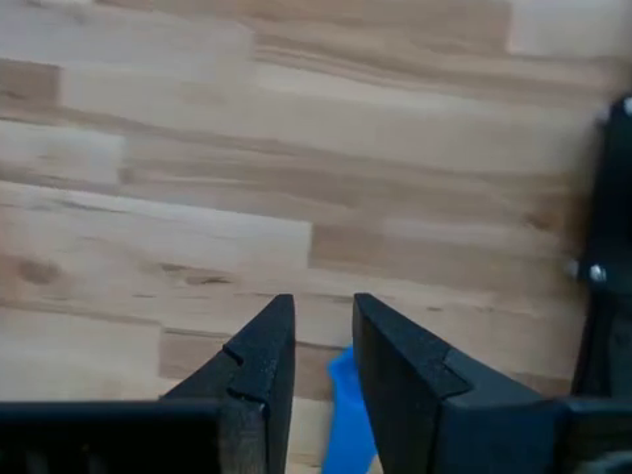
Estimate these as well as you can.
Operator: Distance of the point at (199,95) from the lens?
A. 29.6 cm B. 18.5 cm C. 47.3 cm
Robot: A.
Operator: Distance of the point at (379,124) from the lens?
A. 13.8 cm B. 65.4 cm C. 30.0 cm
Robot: C.
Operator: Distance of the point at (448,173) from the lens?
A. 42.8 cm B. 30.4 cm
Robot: B.
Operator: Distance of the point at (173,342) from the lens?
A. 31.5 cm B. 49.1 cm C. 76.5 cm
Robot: A.
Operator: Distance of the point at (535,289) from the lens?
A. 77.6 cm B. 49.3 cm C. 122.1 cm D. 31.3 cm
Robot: D.
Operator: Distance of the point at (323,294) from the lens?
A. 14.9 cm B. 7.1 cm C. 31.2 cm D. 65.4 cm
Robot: C.
